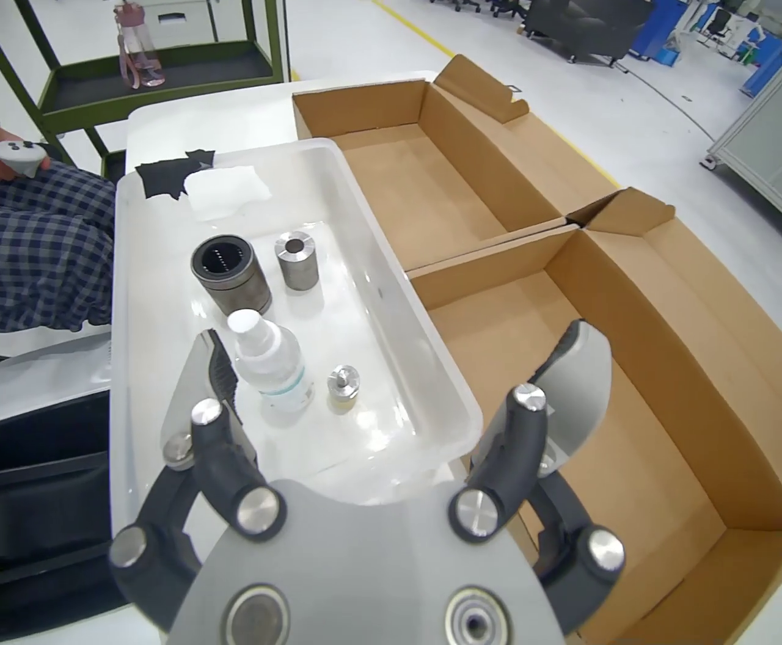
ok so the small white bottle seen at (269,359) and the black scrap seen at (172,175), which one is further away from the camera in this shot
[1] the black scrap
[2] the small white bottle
[1] the black scrap
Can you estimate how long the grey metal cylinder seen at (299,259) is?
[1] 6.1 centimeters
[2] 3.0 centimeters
[1] 6.1 centimeters
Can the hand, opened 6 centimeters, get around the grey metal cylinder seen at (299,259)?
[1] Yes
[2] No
[1] Yes
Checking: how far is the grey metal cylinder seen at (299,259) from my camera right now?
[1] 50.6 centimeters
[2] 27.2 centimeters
[2] 27.2 centimeters
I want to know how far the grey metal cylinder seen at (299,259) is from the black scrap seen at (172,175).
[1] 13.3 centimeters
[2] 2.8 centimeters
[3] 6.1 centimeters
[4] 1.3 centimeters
[1] 13.3 centimeters
